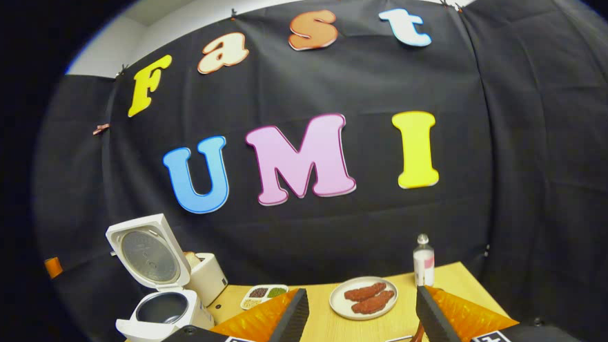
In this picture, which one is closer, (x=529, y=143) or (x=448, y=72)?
(x=529, y=143)

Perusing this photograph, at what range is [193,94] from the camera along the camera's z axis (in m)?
0.815

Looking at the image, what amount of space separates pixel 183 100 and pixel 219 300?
0.903 m

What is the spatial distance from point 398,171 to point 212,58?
0.951 m

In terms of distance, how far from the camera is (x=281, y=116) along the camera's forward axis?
0.779 meters

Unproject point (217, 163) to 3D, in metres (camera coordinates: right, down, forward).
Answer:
(-0.340, -0.040, 0.821)

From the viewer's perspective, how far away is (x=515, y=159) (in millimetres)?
553

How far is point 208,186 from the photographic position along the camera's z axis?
0.833 metres

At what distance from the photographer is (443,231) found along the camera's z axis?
0.694 metres

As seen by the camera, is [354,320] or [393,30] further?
[393,30]

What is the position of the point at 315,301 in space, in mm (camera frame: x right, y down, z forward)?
(12, 454, 580)

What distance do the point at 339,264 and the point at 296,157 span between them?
1.556 ft

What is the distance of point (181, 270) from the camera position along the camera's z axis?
492mm

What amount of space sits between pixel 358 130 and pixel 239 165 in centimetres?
45.2

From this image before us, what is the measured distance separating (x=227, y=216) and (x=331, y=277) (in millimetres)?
492

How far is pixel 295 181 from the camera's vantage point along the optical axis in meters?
0.780

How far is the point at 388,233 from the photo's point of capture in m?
0.729

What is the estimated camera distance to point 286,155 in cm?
78.1

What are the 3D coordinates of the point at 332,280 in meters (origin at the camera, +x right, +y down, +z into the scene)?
(0.095, 0.489, 0.774)

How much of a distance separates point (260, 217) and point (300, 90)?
0.545 metres
